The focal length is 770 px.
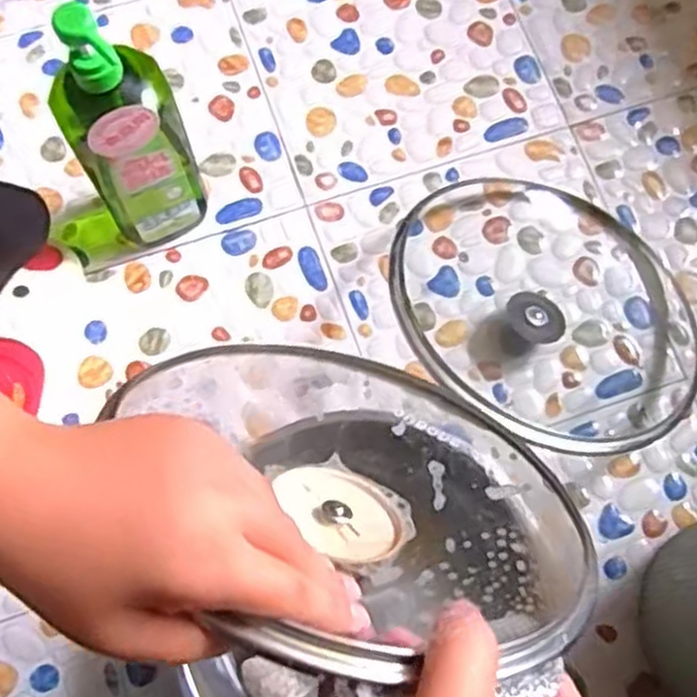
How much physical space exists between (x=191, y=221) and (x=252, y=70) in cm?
20.4

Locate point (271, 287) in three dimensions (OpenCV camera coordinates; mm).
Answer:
(-77, -61, 788)

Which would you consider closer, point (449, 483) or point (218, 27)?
point (449, 483)

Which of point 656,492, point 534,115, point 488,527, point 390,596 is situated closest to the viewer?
point 390,596

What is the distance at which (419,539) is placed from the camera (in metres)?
0.389

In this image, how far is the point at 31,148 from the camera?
2.720ft

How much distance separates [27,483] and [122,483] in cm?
3.0

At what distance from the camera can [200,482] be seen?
27.1cm

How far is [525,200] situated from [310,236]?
0.226 m

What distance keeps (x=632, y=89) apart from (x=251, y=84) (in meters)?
0.416

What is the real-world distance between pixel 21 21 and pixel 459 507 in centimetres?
77.0

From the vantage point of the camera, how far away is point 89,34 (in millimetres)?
542

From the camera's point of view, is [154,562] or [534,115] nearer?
[154,562]

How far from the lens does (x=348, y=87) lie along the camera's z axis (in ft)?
2.819

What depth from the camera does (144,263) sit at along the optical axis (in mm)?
792

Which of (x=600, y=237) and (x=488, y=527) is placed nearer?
(x=488, y=527)

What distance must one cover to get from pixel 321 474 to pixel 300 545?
0.133 m

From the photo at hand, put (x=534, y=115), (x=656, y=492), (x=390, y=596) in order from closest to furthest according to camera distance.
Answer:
1. (x=390, y=596)
2. (x=656, y=492)
3. (x=534, y=115)

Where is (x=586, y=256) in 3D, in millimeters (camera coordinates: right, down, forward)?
(244, -94, 799)

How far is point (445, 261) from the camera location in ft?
2.603

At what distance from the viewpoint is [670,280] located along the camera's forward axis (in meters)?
0.794

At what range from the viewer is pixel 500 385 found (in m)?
0.761

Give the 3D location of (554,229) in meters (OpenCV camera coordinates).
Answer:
(0.213, -0.123, 0.805)
